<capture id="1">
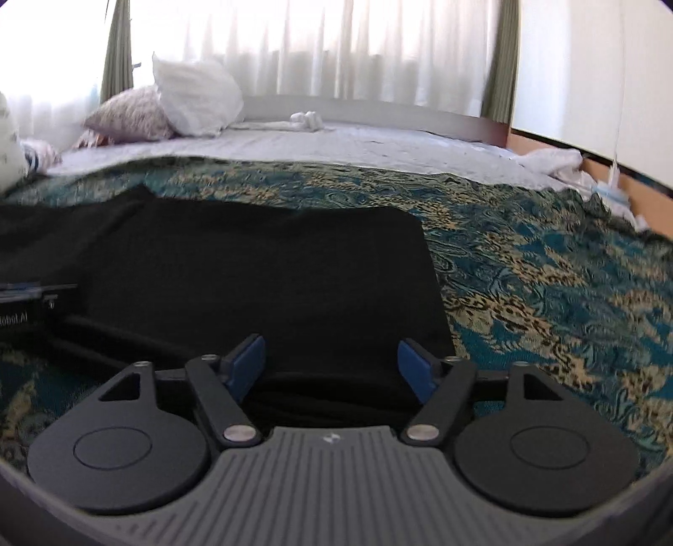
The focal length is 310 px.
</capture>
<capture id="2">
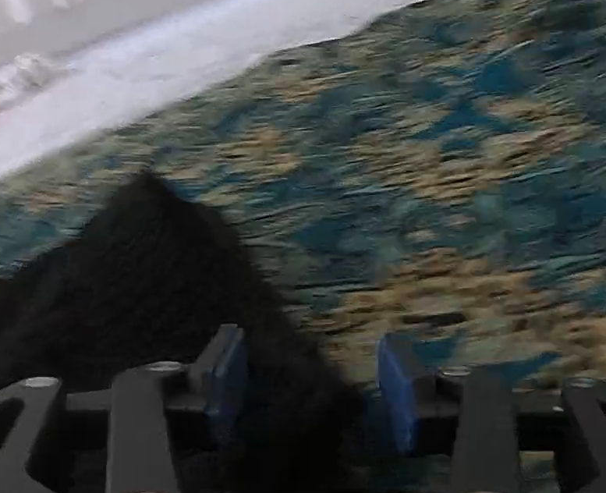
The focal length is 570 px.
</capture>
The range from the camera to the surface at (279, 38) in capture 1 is 51.8 inches.
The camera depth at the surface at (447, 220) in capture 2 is 9.5 inches.
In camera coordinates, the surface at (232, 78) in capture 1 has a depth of 51.5 inches.
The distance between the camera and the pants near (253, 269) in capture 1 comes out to 8.6 inches.
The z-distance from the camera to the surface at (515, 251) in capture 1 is 12.1 inches.
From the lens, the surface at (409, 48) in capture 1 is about 52.9 inches away.
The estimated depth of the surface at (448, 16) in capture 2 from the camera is 20.5 inches.
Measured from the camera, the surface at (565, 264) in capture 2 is 7.6 inches away.
